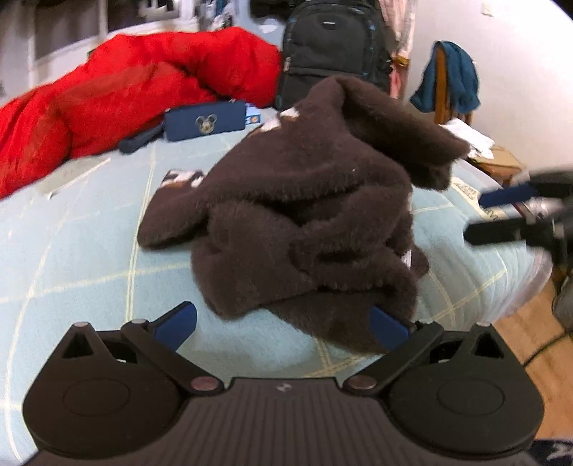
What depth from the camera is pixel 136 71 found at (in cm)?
44.7

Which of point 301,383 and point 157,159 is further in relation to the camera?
point 157,159

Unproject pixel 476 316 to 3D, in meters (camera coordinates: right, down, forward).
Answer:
(0.222, 0.085, 0.238)

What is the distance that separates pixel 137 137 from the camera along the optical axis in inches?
20.48

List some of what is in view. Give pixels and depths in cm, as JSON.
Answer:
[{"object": "navy pouch", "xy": [206, 120], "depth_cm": 55.5}, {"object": "light blue bed", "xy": [82, 251], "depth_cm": 26.7}, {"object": "fluffy dark brown sweater", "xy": [308, 215], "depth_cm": 19.5}]

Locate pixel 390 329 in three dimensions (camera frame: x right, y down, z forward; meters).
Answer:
(0.048, 0.039, 0.109)

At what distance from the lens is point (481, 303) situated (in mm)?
244

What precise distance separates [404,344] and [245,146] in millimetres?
234

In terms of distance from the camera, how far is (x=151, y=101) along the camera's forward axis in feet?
1.64

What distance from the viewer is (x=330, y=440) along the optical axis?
41 millimetres

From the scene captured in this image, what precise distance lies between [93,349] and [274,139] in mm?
230

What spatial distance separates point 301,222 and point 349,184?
4.5 cm

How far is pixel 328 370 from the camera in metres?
0.18

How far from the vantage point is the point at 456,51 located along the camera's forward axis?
801 mm

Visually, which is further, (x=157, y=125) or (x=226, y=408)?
(x=157, y=125)

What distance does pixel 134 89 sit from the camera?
460mm

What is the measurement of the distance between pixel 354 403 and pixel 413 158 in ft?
0.80

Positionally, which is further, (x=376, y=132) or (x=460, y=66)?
(x=460, y=66)
